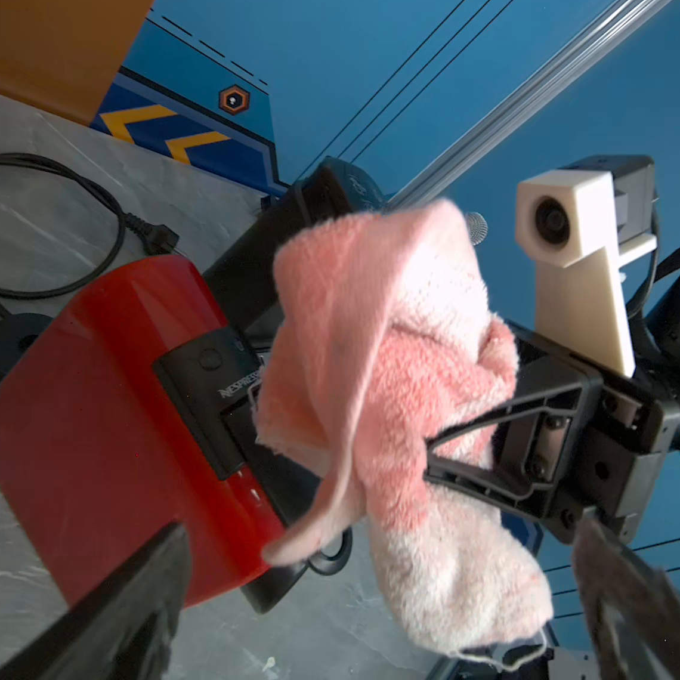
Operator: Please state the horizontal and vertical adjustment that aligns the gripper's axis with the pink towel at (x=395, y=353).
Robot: 0.3 centimeters right, 2.9 centimeters up
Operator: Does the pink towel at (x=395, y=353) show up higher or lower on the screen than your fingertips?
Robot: higher
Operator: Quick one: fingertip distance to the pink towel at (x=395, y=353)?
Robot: 4.4 centimeters
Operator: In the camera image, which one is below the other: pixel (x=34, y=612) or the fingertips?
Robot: pixel (x=34, y=612)
